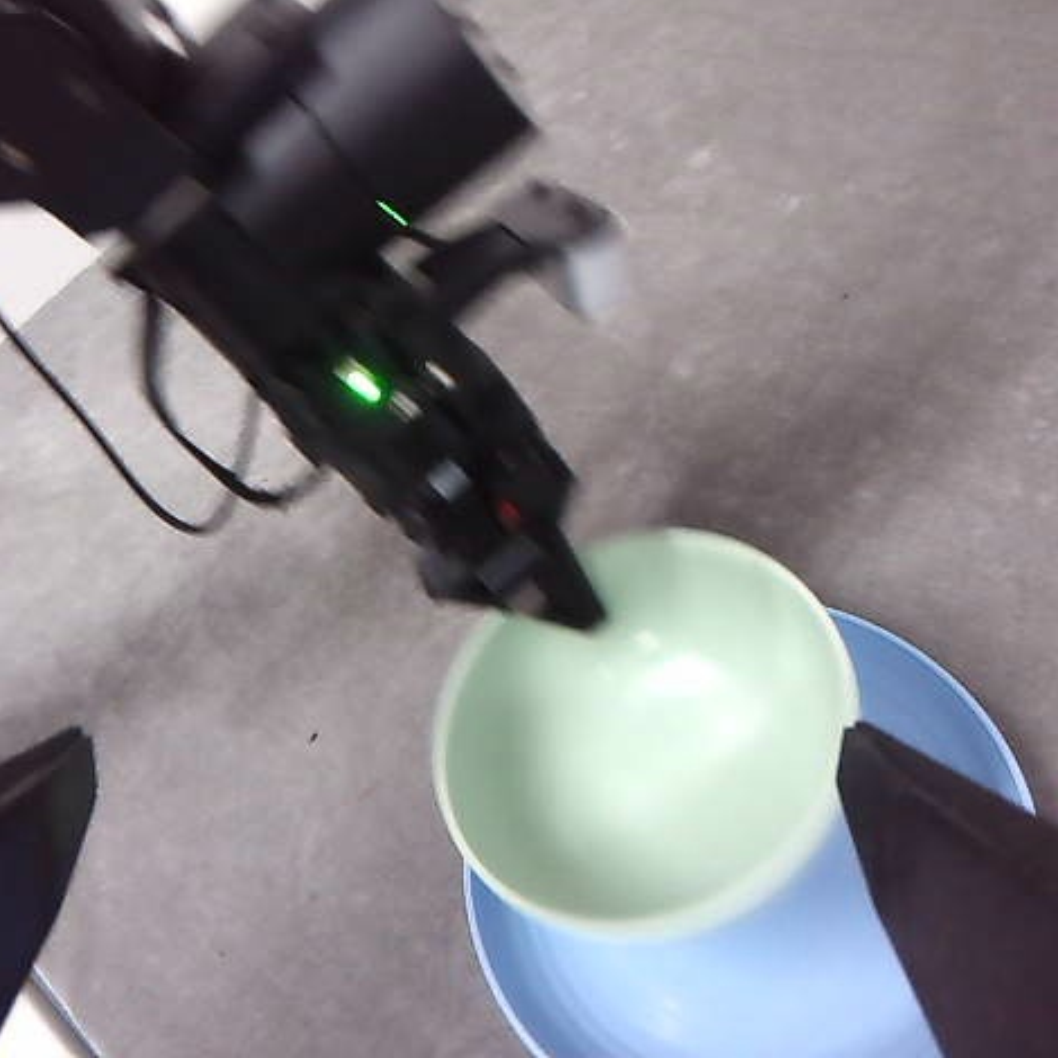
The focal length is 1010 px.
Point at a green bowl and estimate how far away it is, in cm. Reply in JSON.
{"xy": [635, 770], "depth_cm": 33.6}
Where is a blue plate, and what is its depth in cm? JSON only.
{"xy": [800, 978], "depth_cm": 35.0}
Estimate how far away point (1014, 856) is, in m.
0.088
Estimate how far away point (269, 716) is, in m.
0.494
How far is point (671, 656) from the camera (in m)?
0.345
